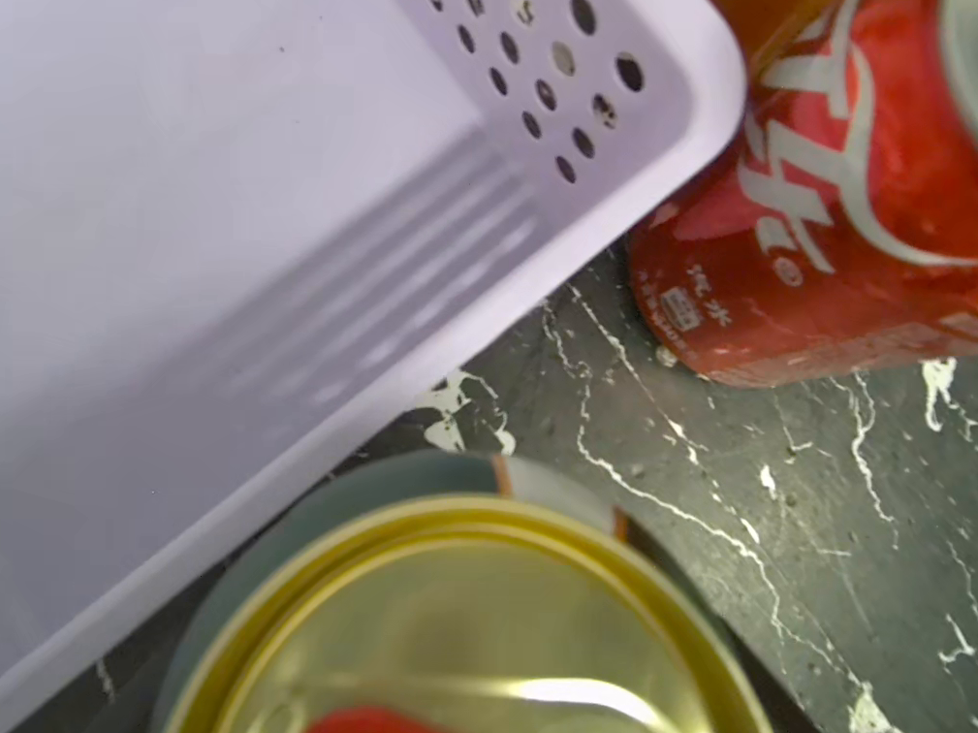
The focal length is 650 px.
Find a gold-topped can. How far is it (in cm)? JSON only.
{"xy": [468, 695], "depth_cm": 6.5}
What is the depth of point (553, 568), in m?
0.069
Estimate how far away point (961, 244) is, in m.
0.093
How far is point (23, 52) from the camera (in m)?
0.193
